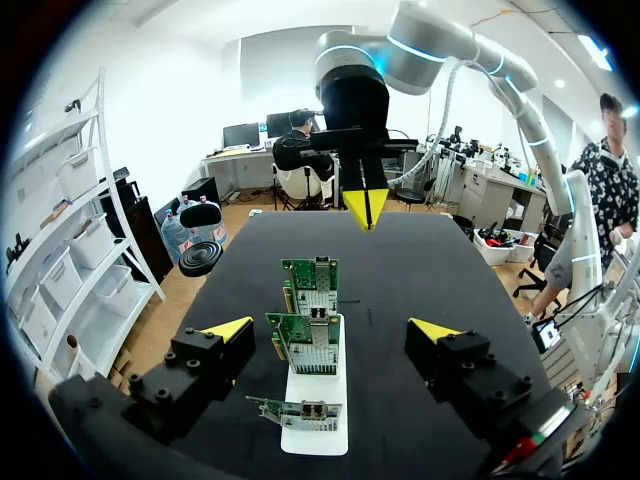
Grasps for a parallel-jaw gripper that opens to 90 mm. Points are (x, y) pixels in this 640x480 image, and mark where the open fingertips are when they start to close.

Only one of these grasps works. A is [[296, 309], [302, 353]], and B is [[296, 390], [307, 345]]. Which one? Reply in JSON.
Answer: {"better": "A", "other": "misses"}

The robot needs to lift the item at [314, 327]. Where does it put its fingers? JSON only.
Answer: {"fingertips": [[263, 330], [347, 330]]}

